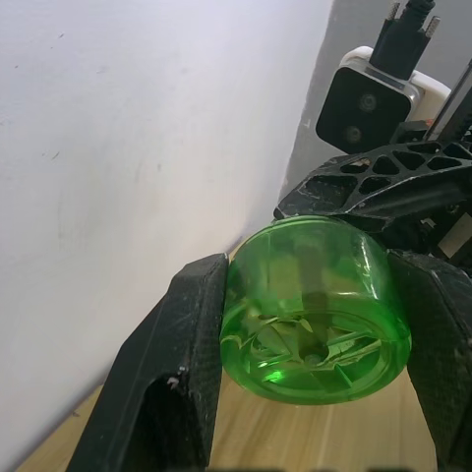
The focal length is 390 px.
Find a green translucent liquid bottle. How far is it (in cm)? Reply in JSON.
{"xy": [315, 333], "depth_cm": 8.2}
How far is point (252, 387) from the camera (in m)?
0.094
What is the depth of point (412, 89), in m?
0.159
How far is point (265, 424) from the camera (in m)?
0.320
